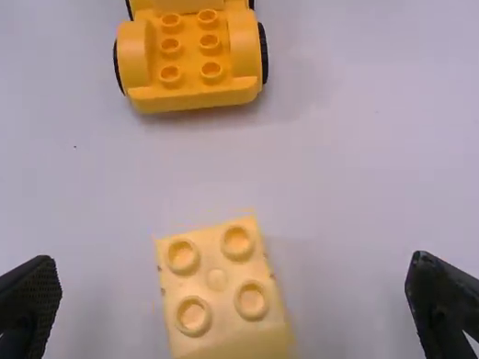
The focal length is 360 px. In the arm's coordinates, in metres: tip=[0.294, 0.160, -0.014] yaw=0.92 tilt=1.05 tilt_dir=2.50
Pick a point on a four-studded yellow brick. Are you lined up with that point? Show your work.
Four-studded yellow brick: at (228, 336)
Going straight down, the gripper lands at: (232, 280)
Error right in the picture: about -0.001 m
Error up in the picture: about -0.015 m
Picture right, in the arm's axes = (cos(yaw), sin(yaw)) = (cos(0.92), sin(0.92)) = (0.606, 0.796)
Picture up, in the arm's axes = (-sin(yaw), cos(yaw)) = (-0.796, 0.606)
Move = error right * picture right + error up * picture up = -0.001 * (0.606, 0.796) + (-0.015) * (-0.796, 0.606) = (0.011, -0.010) m
New position = tip + move = (0.294, 0.160) + (0.011, -0.010) = (0.305, 0.150) m
Length of the move = sqrt(0.011^2 + (-0.010)^2) = 0.015 m
Lined up (within 0.02 m)? 0.015 < 0.02, so yes
